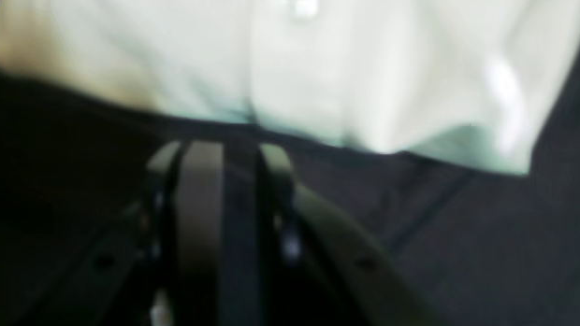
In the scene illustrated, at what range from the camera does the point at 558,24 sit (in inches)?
7.52

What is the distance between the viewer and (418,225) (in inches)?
8.28

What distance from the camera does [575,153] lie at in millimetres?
205

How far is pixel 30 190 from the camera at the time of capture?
22.2cm

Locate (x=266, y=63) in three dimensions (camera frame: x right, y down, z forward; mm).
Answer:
(-8, -32, 170)

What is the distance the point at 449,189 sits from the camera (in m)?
0.209

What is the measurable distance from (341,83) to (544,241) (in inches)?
4.19

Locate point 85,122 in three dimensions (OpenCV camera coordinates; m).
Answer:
(-0.090, -0.018, 0.219)

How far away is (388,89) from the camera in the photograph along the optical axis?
16.7cm

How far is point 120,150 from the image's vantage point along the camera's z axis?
0.716 feet

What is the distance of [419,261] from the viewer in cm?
21.1

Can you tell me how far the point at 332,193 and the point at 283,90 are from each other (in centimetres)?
5.8

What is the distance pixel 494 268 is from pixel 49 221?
0.191 m

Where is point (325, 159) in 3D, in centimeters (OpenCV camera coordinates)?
(1.3, -0.1, 21.2)

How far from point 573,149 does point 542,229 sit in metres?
0.031

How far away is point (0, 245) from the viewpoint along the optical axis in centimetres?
22.5

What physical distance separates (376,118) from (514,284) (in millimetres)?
96

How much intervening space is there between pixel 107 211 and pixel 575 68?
192 mm
